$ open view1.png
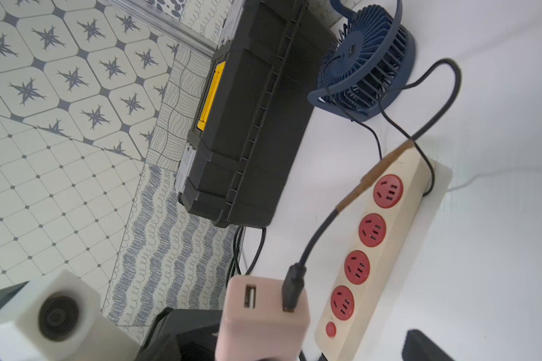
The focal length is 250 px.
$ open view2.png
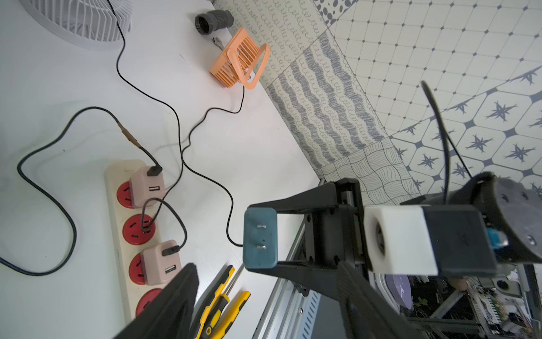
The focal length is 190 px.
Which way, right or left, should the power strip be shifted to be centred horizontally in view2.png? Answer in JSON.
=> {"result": "right"}
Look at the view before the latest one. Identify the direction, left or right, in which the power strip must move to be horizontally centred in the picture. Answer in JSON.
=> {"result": "left"}
